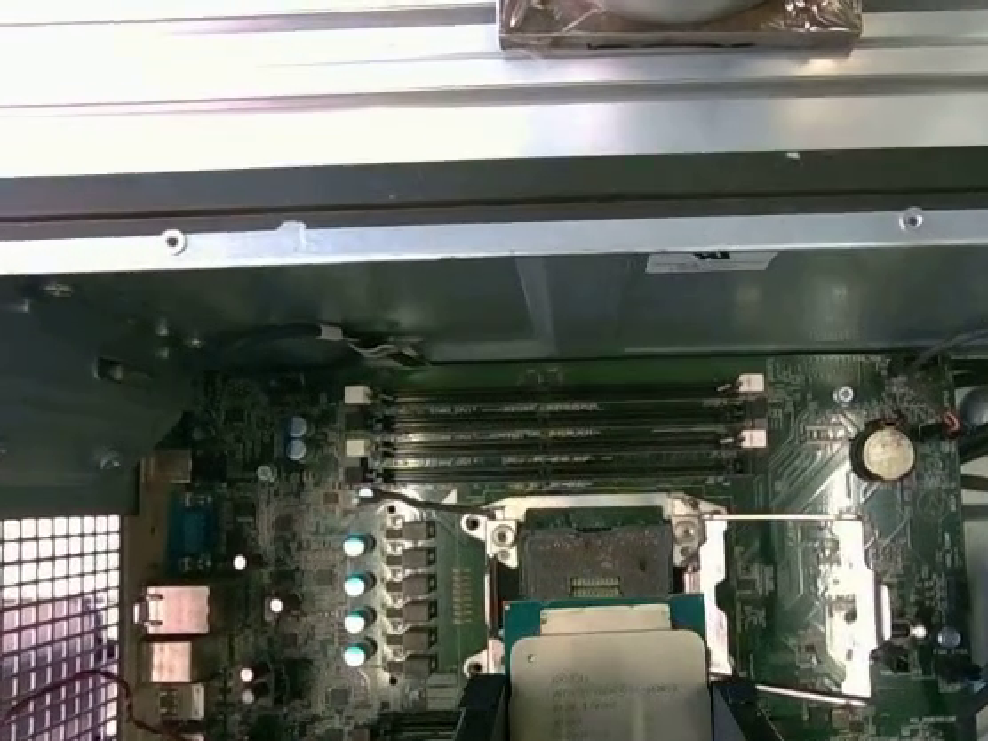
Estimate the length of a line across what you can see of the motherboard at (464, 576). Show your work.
Actual size ≈ 30.0 cm
Edges: (162, 583), (963, 566)
Size in pixels = √((963 - 162)² + (583 - 566)²) = 801 px
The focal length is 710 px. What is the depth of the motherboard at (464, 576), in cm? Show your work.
Distance from the camera = focal length × actual size / size in pixels = 710 × 30.0 / 801 = 26.6 cm
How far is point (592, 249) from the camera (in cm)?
13.1
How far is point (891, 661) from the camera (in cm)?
26.7
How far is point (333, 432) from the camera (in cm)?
27.9
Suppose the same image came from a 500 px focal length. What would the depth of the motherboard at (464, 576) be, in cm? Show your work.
Distance from the camera = focal length × actual size / size in pixels = 500 × 30.0 / 801 = 18.7 cm
